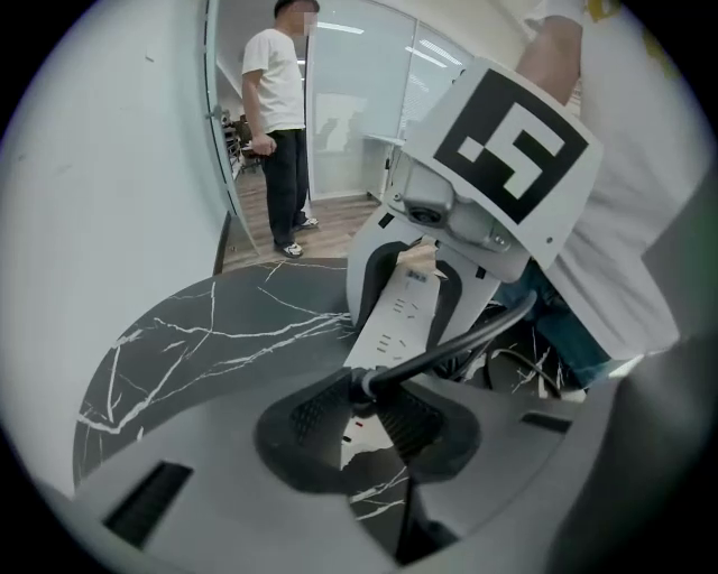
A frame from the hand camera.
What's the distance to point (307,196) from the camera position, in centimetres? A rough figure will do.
184 centimetres
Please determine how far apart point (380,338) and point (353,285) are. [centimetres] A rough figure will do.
5 centimetres
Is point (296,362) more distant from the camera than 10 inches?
no
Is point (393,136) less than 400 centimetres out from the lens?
yes
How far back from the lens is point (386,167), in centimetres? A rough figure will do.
175 centimetres
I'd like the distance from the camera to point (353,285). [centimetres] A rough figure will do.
13 centimetres
